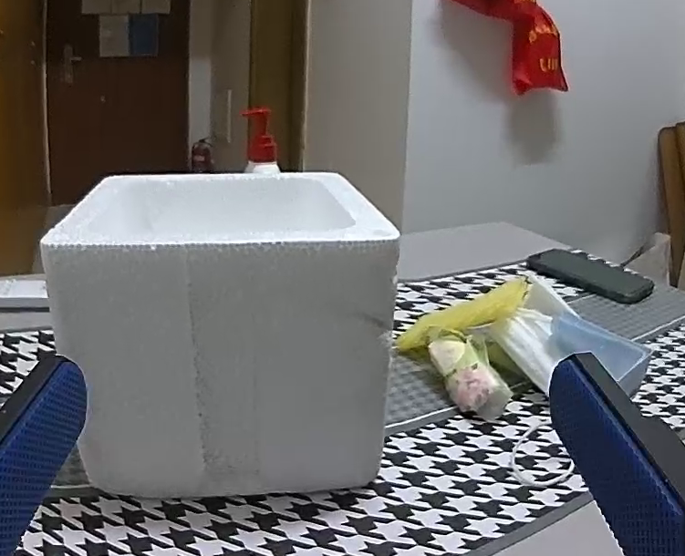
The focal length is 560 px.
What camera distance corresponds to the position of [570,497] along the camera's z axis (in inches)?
12.56

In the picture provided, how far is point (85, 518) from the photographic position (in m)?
0.28

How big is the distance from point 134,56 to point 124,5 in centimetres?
37.9

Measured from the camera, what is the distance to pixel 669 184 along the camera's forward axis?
220.5cm

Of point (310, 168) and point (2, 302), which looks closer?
point (2, 302)

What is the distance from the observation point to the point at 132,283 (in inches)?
10.18

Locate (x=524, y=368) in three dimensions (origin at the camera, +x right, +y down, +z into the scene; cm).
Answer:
(14.4, 7.5, 42.9)

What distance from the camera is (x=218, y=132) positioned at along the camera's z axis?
3.70 meters

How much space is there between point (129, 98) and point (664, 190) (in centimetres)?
340.0

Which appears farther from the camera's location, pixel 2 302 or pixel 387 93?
pixel 387 93

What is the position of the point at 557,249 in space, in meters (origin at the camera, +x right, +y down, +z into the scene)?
(0.299, -0.033, 0.743)

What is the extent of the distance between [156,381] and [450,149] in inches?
61.28

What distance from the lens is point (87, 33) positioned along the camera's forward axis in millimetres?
3324

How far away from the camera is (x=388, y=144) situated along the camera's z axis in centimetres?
173.2

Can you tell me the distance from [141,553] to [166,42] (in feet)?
12.95

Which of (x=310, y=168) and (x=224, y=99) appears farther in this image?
(x=224, y=99)

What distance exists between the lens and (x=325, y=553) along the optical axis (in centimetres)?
28.2
